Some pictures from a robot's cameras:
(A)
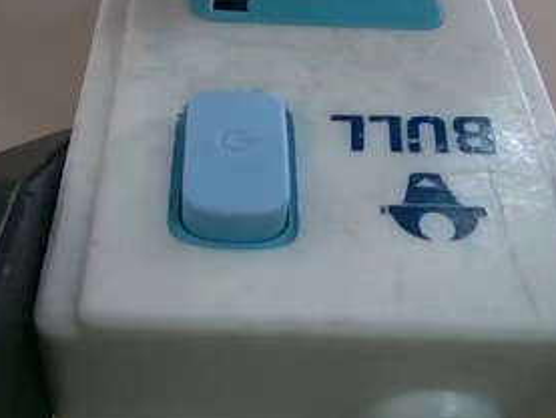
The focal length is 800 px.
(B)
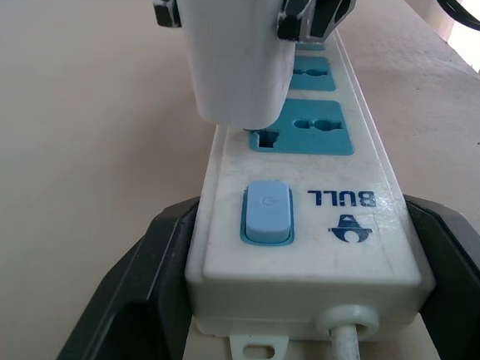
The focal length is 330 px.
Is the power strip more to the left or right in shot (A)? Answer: Right
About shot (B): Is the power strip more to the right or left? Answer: Right
